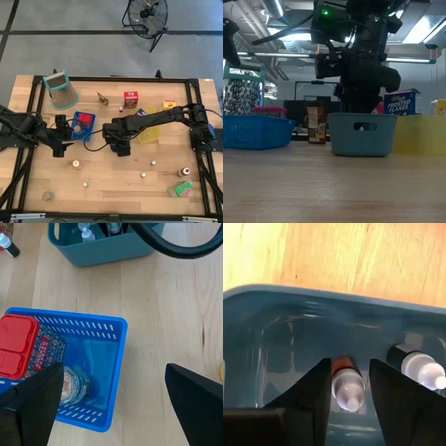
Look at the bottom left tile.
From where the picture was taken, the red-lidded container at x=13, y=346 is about 194 mm away.
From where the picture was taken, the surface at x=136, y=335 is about 262 mm away.
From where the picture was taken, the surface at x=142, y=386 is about 243 mm away.
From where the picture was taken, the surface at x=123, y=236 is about 240 mm away.
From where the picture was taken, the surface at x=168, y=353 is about 249 mm away.
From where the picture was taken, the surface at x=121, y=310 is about 276 mm away.
